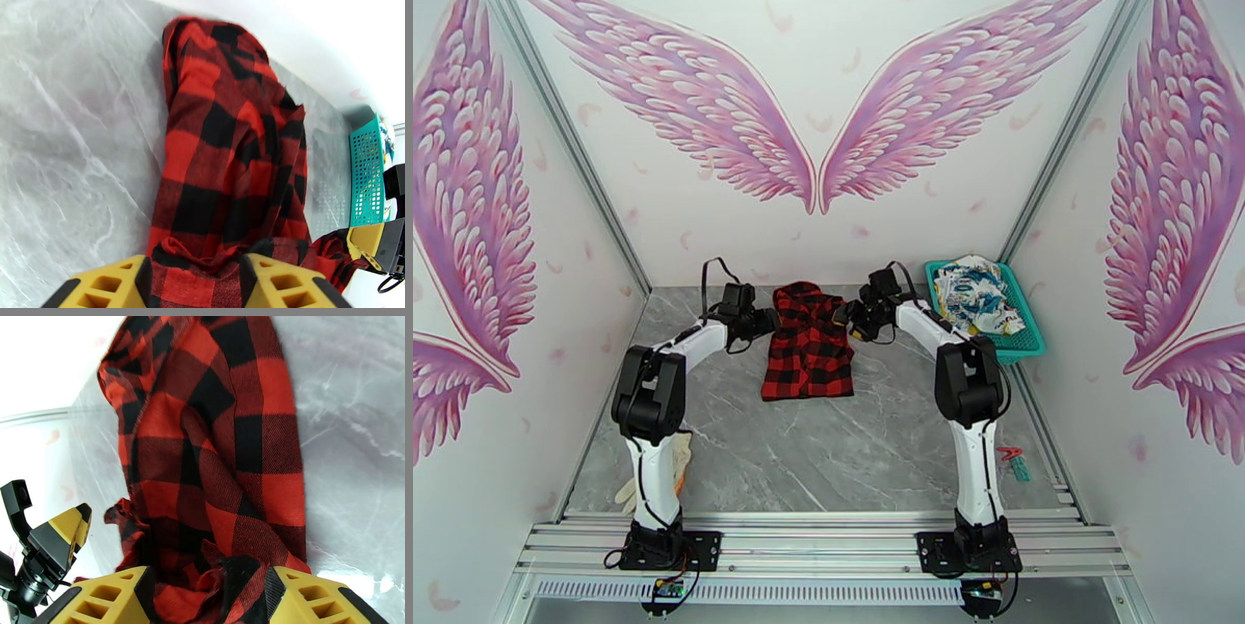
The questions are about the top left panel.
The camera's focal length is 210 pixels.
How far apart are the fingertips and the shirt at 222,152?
Approximately 109 millimeters
